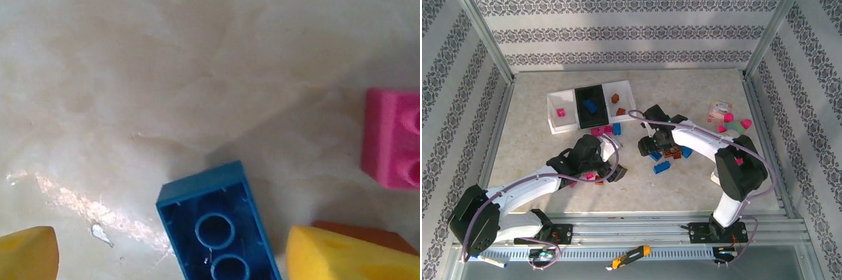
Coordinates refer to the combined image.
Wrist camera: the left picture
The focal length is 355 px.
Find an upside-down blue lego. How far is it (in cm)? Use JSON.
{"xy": [224, 269], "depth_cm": 12.5}
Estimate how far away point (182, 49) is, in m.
0.13
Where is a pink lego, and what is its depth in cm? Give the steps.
Location: (412, 138)
Endpoints: (408, 190), (412, 92)
Apparent span = sqrt((412 - 408)^2 + (190 - 92)^2) = 98 px
Actual span ≈ 3.2 cm
Depth = focal length * actual span / apparent span = 355 * 3.2 / 98 = 11.6 cm
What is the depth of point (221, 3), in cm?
12.9
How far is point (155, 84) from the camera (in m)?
0.14
